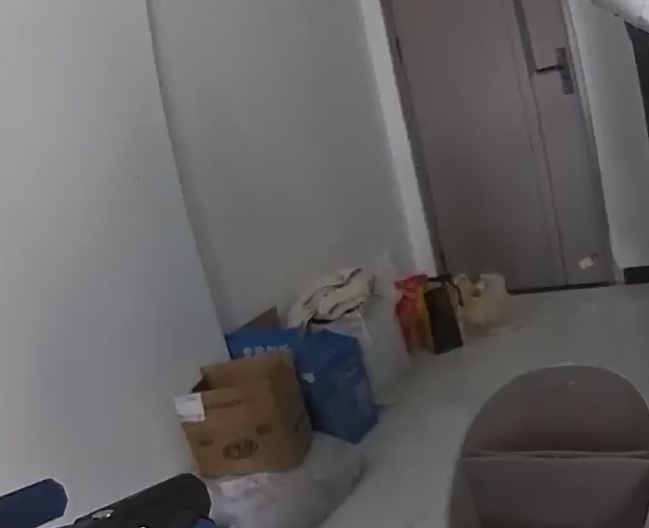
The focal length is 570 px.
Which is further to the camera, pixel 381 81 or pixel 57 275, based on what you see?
pixel 381 81

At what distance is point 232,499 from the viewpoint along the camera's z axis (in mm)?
1168

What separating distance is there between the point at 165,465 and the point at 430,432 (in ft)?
2.33

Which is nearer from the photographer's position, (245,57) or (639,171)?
(245,57)

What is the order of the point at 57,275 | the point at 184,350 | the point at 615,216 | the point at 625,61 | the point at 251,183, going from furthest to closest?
1. the point at 615,216
2. the point at 625,61
3. the point at 251,183
4. the point at 184,350
5. the point at 57,275

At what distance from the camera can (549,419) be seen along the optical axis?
288 millimetres

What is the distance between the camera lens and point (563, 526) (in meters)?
0.25

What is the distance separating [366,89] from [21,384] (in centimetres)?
195.2

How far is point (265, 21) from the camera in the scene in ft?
6.26

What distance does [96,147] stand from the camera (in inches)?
49.62

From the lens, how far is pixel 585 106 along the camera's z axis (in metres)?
2.21

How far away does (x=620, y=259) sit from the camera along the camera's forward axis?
229.3 centimetres

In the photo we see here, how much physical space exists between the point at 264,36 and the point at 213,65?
314mm

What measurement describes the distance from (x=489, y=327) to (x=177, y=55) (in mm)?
1478

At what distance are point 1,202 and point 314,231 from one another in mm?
1188

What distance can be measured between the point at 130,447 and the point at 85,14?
1035 mm

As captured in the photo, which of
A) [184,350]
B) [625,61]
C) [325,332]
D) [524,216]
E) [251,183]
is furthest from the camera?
[524,216]

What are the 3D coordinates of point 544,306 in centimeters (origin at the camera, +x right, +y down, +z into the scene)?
(92.0, 17.0, 225.1)

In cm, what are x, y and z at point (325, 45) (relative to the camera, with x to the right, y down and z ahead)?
(-3.2, -90.3, 224.0)

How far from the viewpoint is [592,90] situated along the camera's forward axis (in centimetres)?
217.3

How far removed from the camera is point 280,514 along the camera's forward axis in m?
1.11

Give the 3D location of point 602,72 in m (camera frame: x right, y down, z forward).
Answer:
(1.128, -0.866, 2.128)

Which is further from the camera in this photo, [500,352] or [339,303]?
[500,352]
